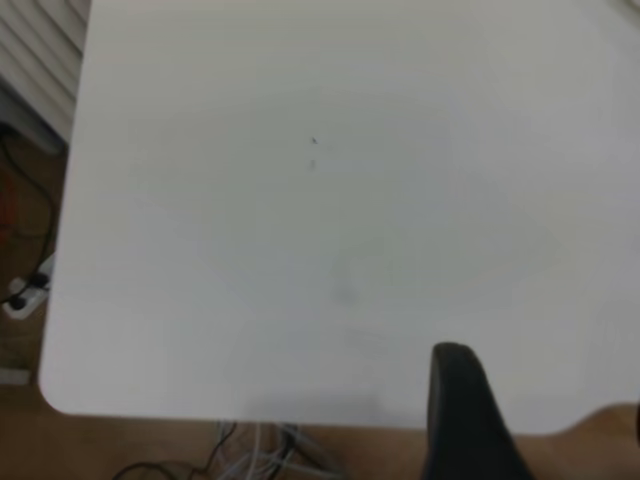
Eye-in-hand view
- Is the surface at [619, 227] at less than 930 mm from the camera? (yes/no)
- yes
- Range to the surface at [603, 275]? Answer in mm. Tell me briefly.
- The camera is 487 mm from the surface at [603, 275].
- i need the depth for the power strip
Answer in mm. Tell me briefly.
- Around 1380 mm.
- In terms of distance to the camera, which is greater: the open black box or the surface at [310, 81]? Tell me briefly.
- This image doesn't seem to have an open black box in it.
